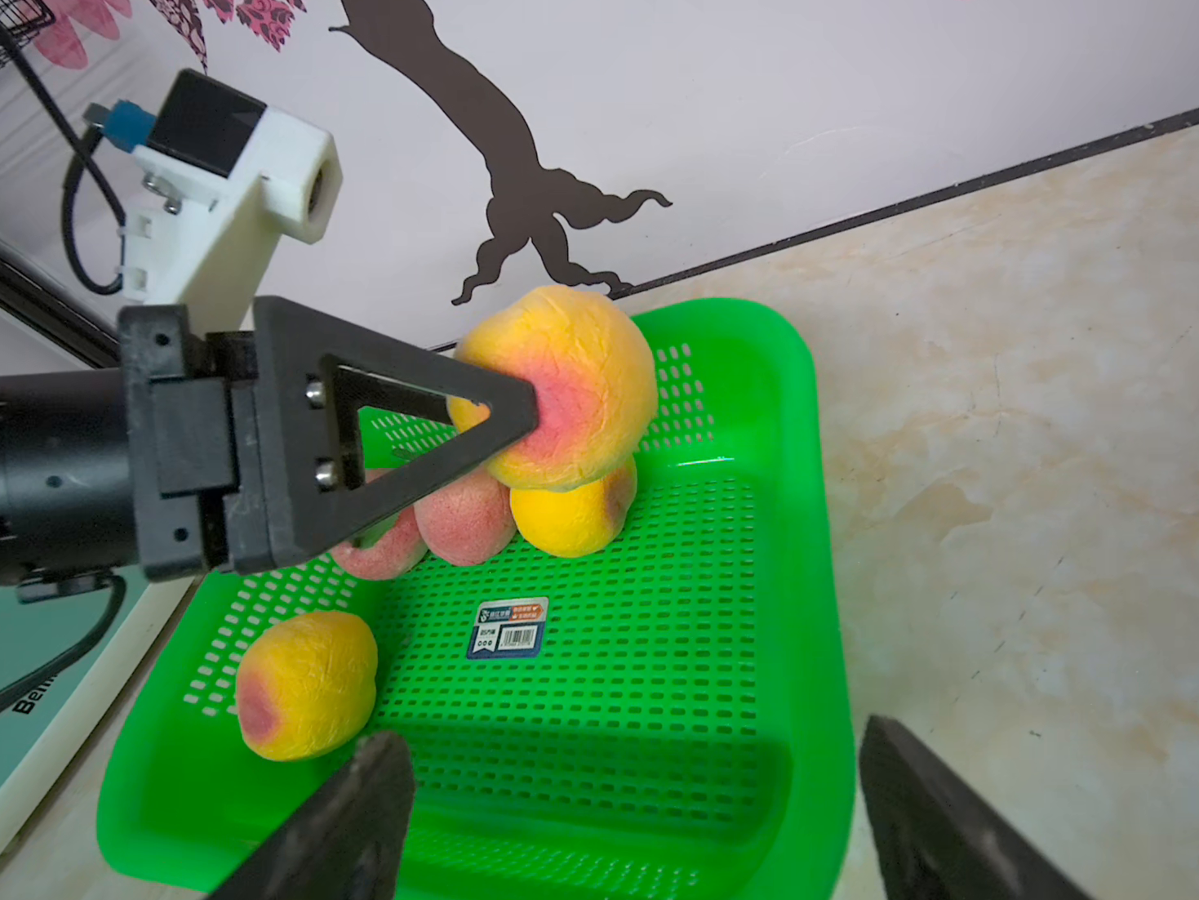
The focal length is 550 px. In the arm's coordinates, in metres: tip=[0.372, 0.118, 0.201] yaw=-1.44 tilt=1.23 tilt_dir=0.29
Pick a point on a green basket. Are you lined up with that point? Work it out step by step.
Green basket: pixel (632, 810)
Where the gripper would land if lowered straight down: (769, 850)
Gap right in the image ~ -0.085 m
Gap up in the image ~ 0.030 m
Image right, in the arm's axes = (cos(yaw), sin(yaw)) = (cos(-1.44), sin(-1.44)) = (0.130, -0.991)
Image up, in the arm's axes = (-sin(yaw), cos(yaw)) = (0.991, 0.130)
Move = gap right * image right + gap up * image up = -0.085 * (0.130, -0.991) + 0.030 * (0.991, 0.130) = (0.019, 0.088) m
New position = tip + move = (0.372, 0.118) + (0.019, 0.088) = (0.391, 0.206) m
Distance to move = sqrt(0.019**2 + 0.088**2) = 0.090 m
Lined up (within 0.02 m)? 0.090 >= 0.02, so no
